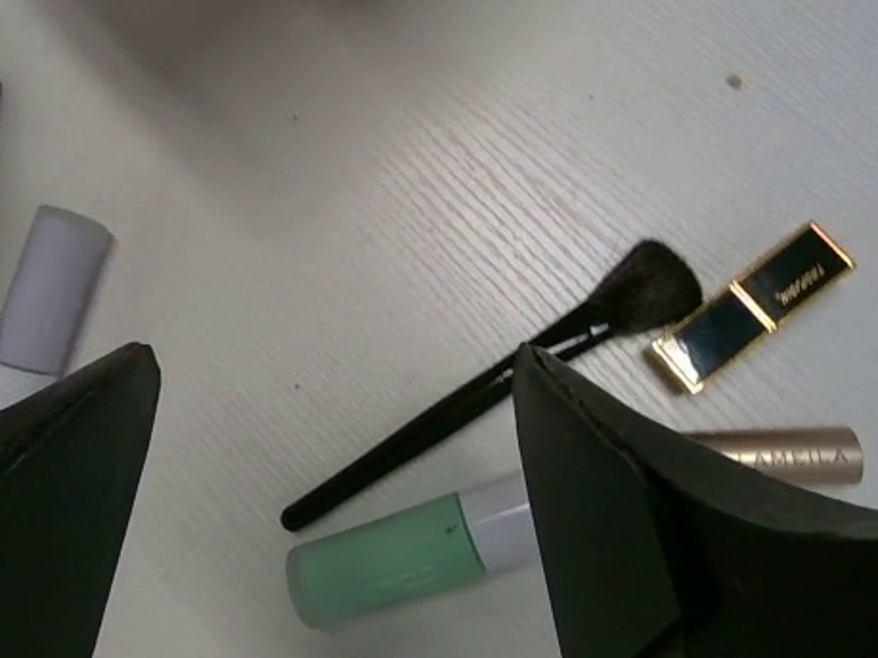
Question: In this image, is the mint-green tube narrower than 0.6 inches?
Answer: No.

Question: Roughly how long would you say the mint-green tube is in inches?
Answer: Roughly 2.8 inches at its longest.

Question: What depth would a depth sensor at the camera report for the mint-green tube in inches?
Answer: 10.8 inches from the camera.

